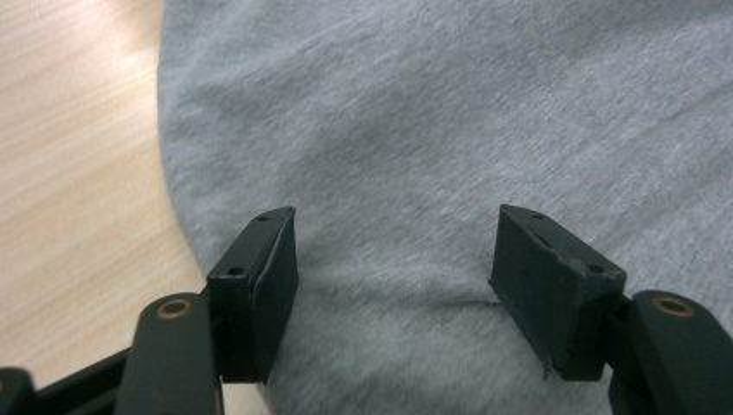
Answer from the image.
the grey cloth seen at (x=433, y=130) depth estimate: 4 in.
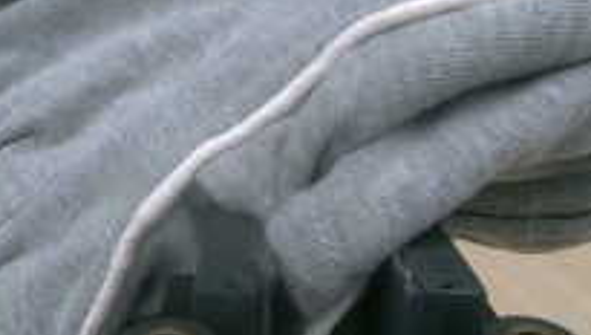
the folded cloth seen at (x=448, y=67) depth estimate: 4 in.
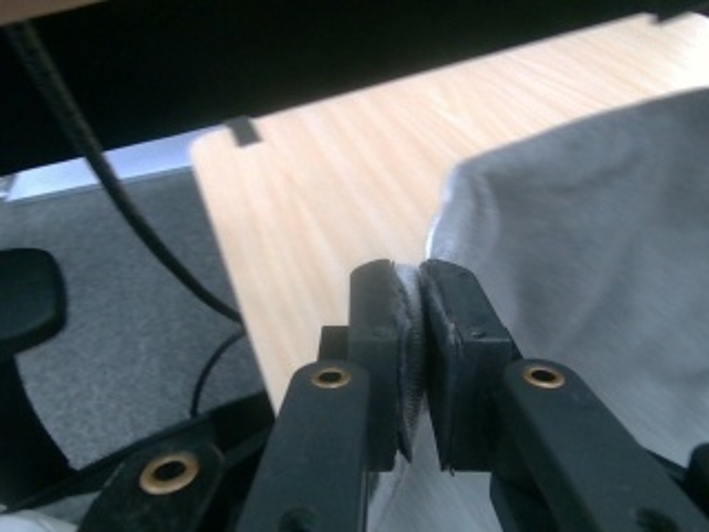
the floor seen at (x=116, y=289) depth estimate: 45 in.
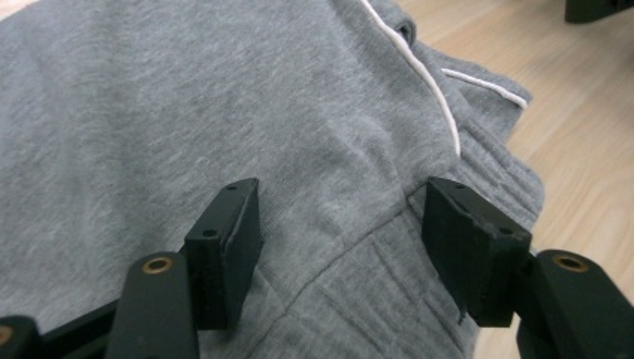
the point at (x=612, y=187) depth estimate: 7 in.
